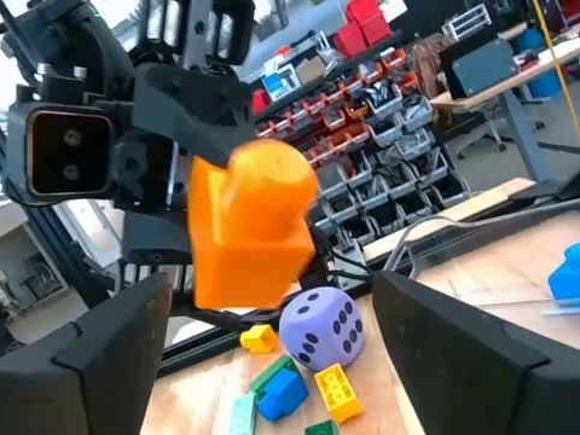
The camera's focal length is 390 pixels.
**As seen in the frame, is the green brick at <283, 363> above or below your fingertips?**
below

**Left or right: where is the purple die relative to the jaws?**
right

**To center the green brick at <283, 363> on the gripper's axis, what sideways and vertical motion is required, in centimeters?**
5.4 right and 29.3 down

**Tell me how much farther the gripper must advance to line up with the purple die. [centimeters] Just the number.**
29.8

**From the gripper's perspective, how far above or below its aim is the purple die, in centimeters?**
22.7 down

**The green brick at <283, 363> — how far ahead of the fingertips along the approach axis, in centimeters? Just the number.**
30.7

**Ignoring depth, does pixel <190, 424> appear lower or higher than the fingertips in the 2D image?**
lower

